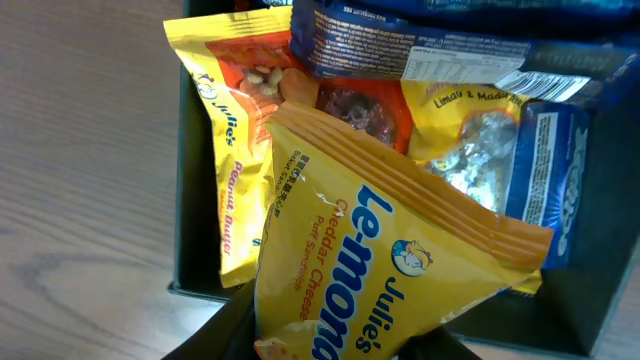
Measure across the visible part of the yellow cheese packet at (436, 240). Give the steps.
Physical span: about 5.8 cm
Endpoints: (264, 228), (548, 248)
Span in pixels = sqrt((548 - 264)^2 + (248 - 228)^2) = 285 px
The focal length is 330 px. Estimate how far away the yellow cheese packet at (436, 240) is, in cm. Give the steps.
Depth = focal length * physical span / span in pixels = 330 * 5.8 / 285 = 6.7 cm
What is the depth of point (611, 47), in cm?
11.3
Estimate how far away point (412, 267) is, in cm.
6.1
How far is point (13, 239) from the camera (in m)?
0.24
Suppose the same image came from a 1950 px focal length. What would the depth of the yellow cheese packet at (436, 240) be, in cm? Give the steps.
Depth = focal length * physical span / span in pixels = 1950 * 5.8 / 285 = 39.7 cm
